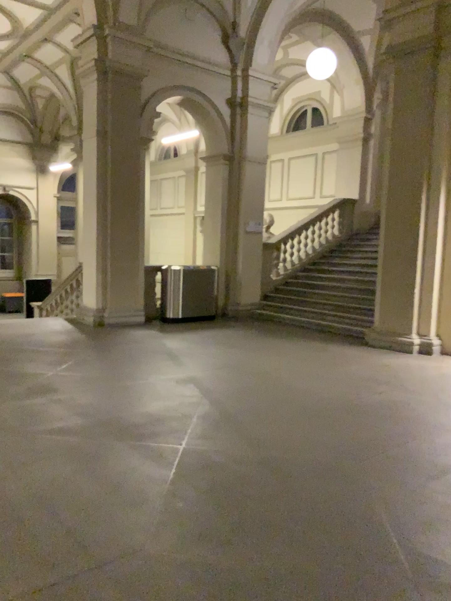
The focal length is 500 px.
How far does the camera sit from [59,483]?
2809 mm

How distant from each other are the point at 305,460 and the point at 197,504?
0.91 meters

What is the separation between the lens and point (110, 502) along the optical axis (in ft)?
8.61

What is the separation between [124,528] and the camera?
7.87 feet

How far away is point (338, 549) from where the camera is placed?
2.29 meters

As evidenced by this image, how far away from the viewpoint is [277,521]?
2.51 metres

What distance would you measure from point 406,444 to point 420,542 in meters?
1.27

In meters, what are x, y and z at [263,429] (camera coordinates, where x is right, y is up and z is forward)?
(0.29, -1.02, 3.78)

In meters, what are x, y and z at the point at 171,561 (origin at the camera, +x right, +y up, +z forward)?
(-0.23, -1.16, 2.17)

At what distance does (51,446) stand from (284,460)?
5.03ft

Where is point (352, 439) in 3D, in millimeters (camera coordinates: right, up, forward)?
(930, -1057, 3650)

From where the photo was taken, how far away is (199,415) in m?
4.03

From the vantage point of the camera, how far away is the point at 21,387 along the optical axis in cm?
456

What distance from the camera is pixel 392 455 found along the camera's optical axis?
3.39 m

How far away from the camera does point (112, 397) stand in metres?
4.41
